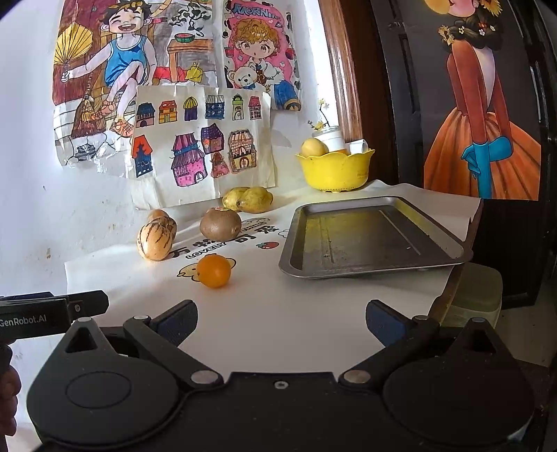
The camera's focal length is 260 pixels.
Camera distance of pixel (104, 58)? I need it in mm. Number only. 322
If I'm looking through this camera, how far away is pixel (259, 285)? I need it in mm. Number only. 253
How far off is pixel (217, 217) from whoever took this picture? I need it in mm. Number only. 371
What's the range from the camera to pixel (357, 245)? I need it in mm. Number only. 315
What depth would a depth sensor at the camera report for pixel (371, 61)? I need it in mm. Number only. 683
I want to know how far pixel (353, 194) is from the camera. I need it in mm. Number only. 605
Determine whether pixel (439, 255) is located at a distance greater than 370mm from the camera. no
